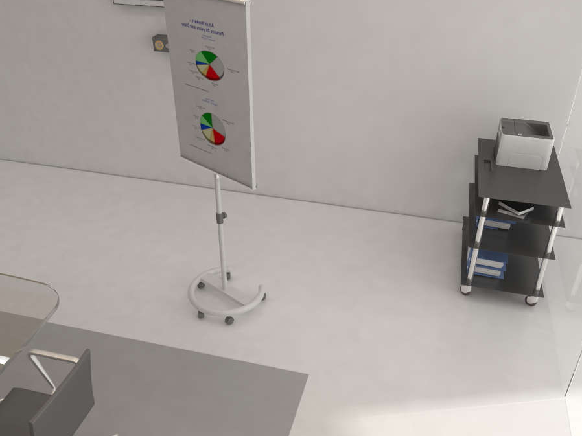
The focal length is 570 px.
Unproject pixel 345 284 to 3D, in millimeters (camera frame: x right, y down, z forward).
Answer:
(411, 501, 4295)

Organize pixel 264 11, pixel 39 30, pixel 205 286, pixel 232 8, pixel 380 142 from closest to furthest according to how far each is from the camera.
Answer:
pixel 232 8, pixel 205 286, pixel 264 11, pixel 380 142, pixel 39 30

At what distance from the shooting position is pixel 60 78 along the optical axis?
541 cm

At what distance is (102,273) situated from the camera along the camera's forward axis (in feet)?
14.5

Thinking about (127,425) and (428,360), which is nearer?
(127,425)

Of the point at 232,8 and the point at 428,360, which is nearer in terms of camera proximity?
the point at 232,8

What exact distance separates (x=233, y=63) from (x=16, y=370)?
2.29 metres

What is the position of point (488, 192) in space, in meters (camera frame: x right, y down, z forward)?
(1.30, -0.17, 3.76)

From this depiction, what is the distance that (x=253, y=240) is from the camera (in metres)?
4.81

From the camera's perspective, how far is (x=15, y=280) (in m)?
3.15

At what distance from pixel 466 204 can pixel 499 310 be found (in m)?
1.20

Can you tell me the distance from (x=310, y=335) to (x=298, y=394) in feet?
1.69

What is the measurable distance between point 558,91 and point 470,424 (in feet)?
8.47

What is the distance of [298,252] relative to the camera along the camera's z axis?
466 centimetres

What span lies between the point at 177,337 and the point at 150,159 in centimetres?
233

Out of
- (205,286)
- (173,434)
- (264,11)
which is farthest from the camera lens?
(264,11)

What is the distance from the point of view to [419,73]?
4.51m

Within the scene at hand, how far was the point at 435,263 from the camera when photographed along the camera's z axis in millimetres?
4527

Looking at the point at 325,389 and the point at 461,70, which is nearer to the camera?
the point at 325,389

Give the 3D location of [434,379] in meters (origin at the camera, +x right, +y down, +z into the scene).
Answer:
(0.88, 0.99, 3.49)

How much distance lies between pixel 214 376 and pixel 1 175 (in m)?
3.62

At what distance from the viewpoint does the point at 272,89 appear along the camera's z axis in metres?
4.91

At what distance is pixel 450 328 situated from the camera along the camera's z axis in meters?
3.89
